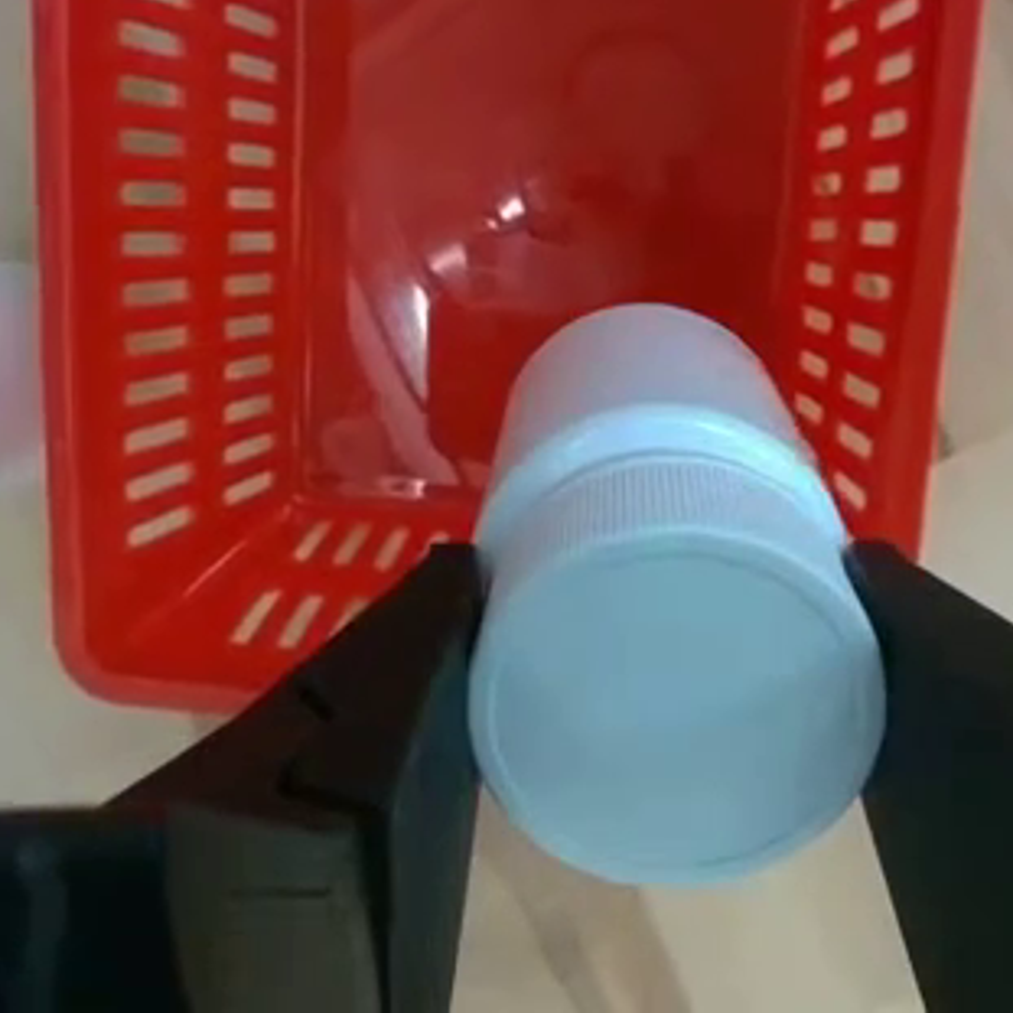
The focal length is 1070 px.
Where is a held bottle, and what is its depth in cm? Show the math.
Pixel: (679, 607)
Edges: (486, 594), (855, 594)
Apparent size = 855 − 486 = 369 px
Physical size ≈ 3.2 cm
Depth = focal length × physical size ÷ apparent size = 1070 × 3.2 ÷ 369 = 9.3 cm
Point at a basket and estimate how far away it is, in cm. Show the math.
Pixel: (118, 265)
Edges: (43, 276), (949, 276)
Apparent size = 949 − 43 = 906 px
Physical size ≈ 11.3 cm
Depth = focal length × physical size ÷ apparent size = 1070 × 11.3 ÷ 906 = 13.3 cm
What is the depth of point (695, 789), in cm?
9.4
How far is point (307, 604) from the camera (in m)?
0.165
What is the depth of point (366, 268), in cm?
19.0
